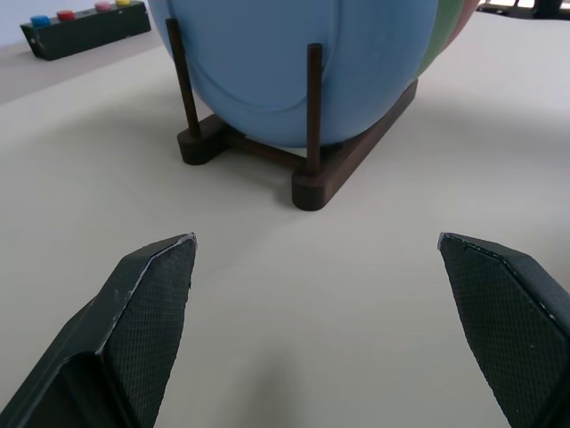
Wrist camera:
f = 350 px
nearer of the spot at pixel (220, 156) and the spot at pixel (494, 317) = the spot at pixel (494, 317)
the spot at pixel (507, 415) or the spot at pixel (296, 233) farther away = the spot at pixel (296, 233)
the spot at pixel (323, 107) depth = 8 in
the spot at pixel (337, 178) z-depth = 9 in
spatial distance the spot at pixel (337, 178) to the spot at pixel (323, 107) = 2 in
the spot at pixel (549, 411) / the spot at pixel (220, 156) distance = 10 in
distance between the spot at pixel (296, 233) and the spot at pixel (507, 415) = 6 in
